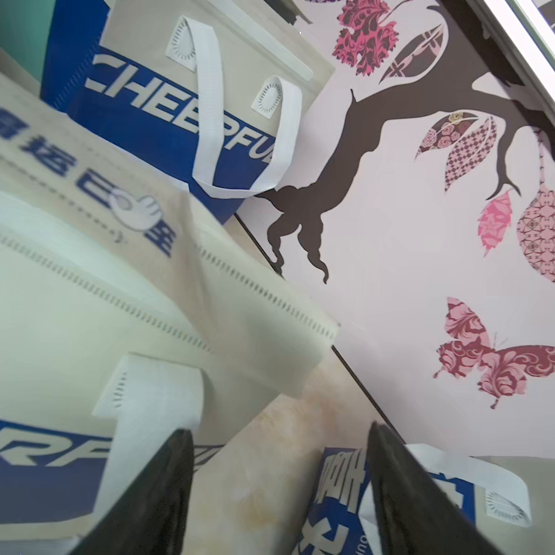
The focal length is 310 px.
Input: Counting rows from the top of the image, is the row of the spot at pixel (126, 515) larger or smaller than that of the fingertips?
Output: larger
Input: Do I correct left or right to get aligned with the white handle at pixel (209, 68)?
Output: left
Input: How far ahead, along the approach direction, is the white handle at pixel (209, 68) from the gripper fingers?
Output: around 21.7 centimetres
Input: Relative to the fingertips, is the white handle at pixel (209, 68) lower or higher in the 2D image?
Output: higher
